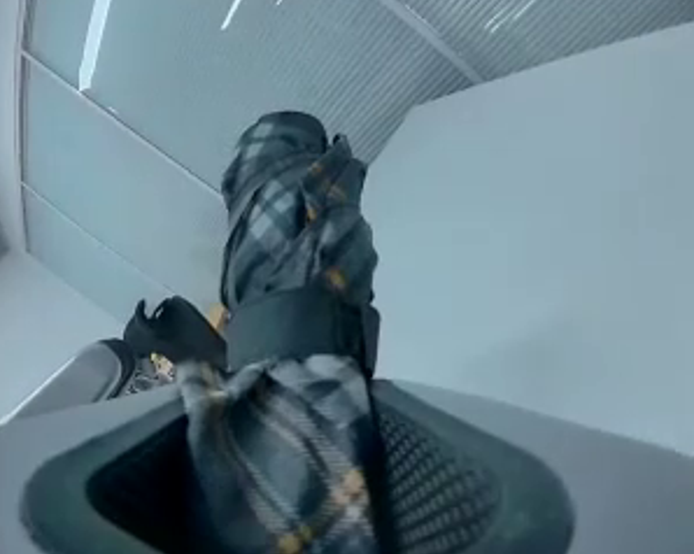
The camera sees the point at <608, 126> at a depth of 0.34 metres.
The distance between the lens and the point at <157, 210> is 1.58 metres.
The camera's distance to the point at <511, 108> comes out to 0.53 metres.
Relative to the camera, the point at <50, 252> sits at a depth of 2.13 metres.
